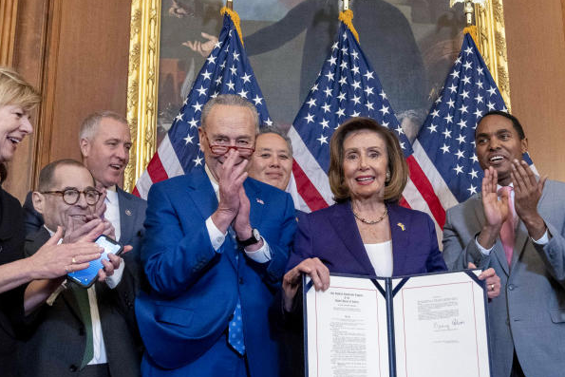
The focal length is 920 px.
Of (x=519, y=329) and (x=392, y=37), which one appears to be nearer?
(x=519, y=329)

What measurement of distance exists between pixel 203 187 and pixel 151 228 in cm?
21

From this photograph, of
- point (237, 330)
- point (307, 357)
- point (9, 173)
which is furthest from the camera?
point (9, 173)

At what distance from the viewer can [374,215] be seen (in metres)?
3.08

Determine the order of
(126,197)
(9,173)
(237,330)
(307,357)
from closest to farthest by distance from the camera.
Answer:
(307,357) → (237,330) → (126,197) → (9,173)

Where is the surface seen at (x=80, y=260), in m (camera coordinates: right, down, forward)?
(-0.53, 0.19, 2.45)

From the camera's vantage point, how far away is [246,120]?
2914 mm

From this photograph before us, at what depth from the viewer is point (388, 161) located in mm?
3149

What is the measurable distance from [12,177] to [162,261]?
7.45 ft

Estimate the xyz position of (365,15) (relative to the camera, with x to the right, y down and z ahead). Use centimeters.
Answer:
(48, -99, 523)

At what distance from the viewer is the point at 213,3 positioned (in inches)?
203

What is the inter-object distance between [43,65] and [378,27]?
6.13 feet

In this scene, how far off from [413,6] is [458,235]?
7.36 ft

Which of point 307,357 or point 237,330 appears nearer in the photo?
point 307,357

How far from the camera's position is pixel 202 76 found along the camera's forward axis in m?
4.89

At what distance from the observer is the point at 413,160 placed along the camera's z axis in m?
4.92

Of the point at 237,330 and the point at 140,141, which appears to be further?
the point at 140,141

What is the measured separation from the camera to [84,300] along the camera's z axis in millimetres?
3023

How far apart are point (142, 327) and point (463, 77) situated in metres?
2.80

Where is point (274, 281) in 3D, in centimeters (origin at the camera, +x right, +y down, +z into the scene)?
(-2, 30, 301)

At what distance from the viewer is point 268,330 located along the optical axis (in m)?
2.98

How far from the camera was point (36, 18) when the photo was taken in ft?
16.8

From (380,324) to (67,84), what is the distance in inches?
120
